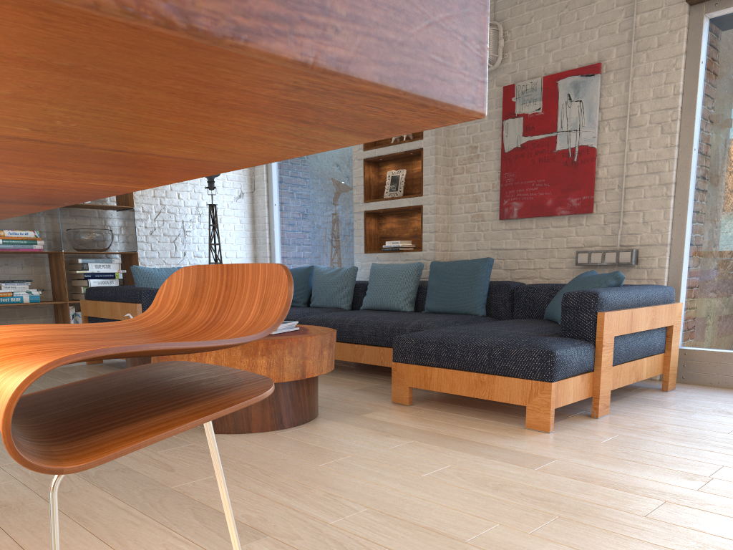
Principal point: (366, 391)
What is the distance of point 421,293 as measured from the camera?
16.0ft

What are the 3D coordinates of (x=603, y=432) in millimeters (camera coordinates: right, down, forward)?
(1094, 192, 2886)

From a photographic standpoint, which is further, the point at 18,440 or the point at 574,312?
the point at 574,312

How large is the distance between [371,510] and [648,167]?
324 centimetres

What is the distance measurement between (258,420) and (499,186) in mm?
2934

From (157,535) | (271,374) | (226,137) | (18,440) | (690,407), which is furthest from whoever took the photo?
(690,407)

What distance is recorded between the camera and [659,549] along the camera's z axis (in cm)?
169

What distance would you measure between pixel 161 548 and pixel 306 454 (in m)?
0.94

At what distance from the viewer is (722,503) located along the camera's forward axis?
6.63ft

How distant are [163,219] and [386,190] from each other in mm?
2390

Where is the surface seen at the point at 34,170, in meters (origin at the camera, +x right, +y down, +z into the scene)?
(-0.29, -0.19, 0.55)

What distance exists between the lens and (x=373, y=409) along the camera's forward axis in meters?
3.43

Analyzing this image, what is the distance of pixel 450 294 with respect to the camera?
447 centimetres

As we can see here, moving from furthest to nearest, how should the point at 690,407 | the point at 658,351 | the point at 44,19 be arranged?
the point at 658,351, the point at 690,407, the point at 44,19

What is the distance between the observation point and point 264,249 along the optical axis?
6989 mm

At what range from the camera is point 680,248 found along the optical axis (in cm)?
396

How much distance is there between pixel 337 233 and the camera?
626 centimetres

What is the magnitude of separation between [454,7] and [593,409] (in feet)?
9.97

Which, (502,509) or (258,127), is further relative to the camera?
(502,509)

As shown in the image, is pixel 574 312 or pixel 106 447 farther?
pixel 574 312

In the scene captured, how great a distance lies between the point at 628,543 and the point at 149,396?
4.71 feet

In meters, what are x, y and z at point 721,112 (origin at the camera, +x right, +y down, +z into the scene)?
(2.14, -1.68, 3.75)

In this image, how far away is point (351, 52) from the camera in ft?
0.97
